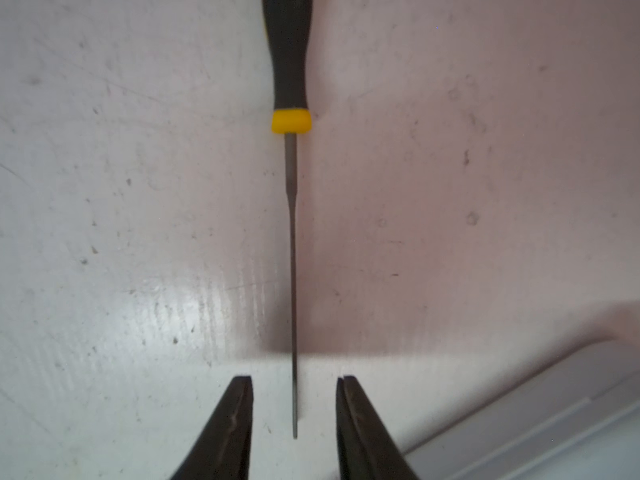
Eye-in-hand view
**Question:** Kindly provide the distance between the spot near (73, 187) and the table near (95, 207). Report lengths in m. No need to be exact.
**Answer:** 0.01

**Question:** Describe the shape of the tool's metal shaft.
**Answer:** Long, thin and straight

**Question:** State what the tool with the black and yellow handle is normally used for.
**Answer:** Turning screws

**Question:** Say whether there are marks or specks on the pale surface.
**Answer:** Yes, there are

